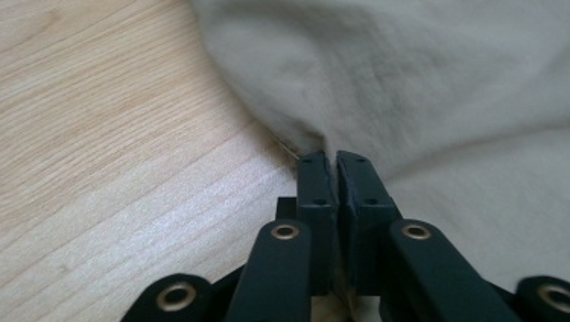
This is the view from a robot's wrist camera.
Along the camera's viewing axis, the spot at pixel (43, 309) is 4 in out.
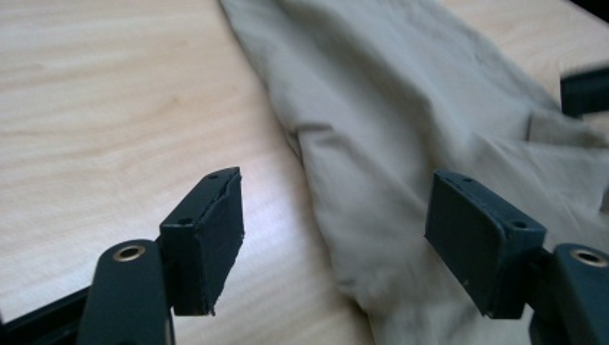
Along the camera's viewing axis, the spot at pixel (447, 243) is 4 in out.
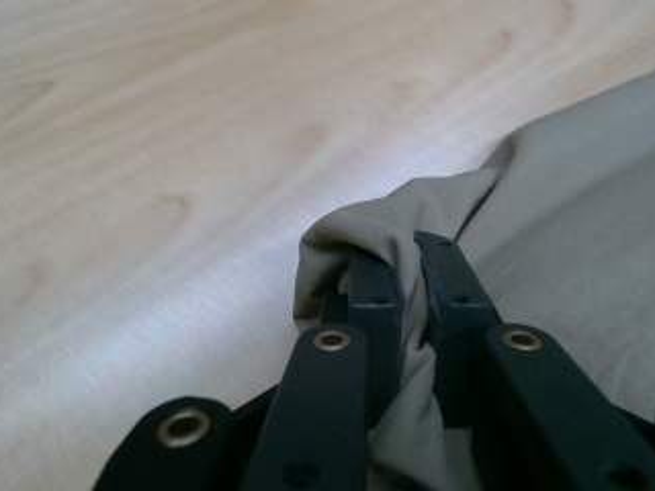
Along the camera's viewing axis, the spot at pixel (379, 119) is 6 in out.
